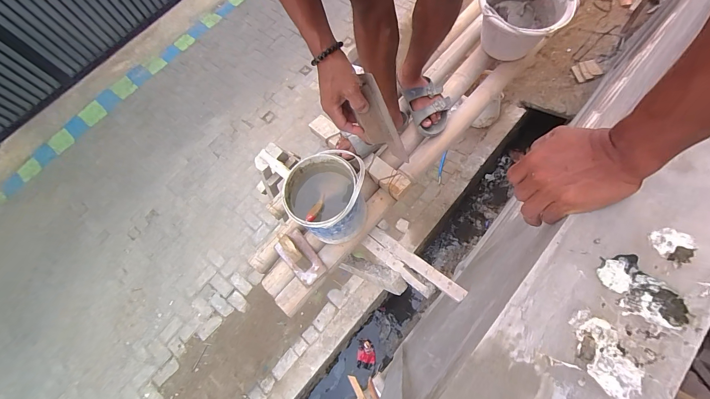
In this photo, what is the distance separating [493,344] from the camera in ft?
0.92

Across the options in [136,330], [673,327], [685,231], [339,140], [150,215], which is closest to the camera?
[673,327]

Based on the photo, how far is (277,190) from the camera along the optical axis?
1.12 meters

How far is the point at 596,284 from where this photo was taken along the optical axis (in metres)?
0.29

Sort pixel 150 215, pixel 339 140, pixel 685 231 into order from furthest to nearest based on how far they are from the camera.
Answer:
pixel 150 215
pixel 339 140
pixel 685 231

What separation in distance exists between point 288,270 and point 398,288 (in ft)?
0.98

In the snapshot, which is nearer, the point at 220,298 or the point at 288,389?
the point at 288,389

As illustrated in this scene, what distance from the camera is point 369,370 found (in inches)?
81.68

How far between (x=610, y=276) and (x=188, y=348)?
92.49 inches

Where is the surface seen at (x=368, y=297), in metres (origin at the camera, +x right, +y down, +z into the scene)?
(0.091, 0.646, 2.039)

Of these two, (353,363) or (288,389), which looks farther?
(353,363)

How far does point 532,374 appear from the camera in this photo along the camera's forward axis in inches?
10.56

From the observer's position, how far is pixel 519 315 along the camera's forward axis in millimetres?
288

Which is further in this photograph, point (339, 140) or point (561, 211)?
point (339, 140)

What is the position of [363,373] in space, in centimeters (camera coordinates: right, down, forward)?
(5.8, 115.7, 206.5)

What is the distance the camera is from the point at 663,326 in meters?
0.27

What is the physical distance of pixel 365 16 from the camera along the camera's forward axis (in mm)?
622

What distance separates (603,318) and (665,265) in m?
0.08

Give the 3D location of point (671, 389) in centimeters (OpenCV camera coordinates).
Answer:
(25.4, 15.3, 24.9)

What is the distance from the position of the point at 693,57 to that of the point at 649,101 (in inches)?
1.83

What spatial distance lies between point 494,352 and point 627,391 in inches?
4.01

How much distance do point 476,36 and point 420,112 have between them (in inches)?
13.21

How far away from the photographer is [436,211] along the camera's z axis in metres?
2.21
